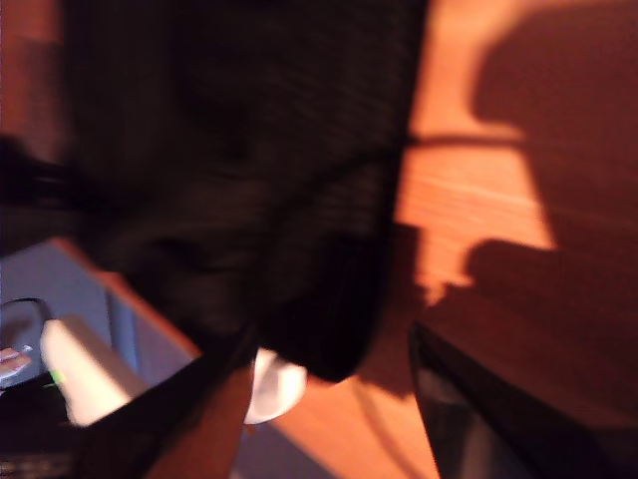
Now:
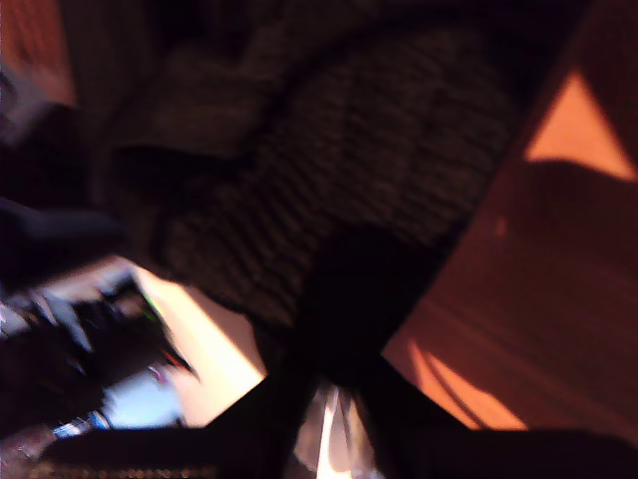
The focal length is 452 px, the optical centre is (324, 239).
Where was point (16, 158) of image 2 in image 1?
out of view
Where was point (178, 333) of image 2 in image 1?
[80, 402]
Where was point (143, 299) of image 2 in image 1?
[48, 372]
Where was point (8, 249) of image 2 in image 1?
out of view
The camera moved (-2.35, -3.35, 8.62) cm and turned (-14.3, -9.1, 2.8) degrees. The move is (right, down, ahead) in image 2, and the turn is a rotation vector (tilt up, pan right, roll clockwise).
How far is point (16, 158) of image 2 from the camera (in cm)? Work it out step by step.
Match in image 1: out of view, so can't triangulate
Depth ≈ 19.1 cm
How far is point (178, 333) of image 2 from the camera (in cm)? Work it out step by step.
Match in image 1: (80, 402)
Lens distortion: small
With the camera's turn undone = (80, 402) rotated by (14.3, 9.1, -2.8) degrees = (181, 285)
Parallax in y = 285 - 333 = -48 px
Pixels from centre = 285 - 239 = 46 px
Depth = (focal length × move down - pixels from centre × move ahead) / parallax = (452 × (-3.35) - 46 × 8.62) / (-48) = (-1514.2 - 396.52) / (-48) = -1910.72 / (-48) = 39.8 cm
